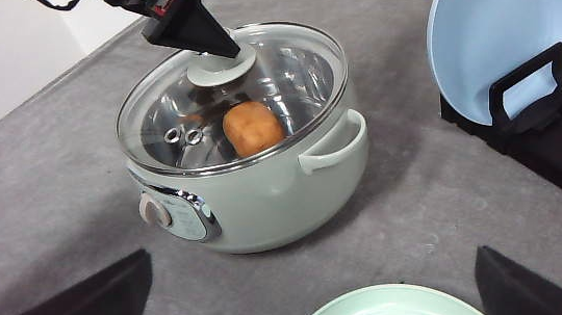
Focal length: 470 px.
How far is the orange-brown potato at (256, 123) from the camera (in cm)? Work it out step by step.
Real size ≈ 5.7 cm
Opposite edges: (228, 138), (274, 115)
Apparent size = √((274 − 228)² + (138 − 115)²) = 51 px
Distance = focal length × real size ÷ apparent size = 470 × 5.7 ÷ 51 = 52.5 cm
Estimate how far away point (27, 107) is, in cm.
84.2
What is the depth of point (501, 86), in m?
0.485
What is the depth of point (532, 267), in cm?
41.3
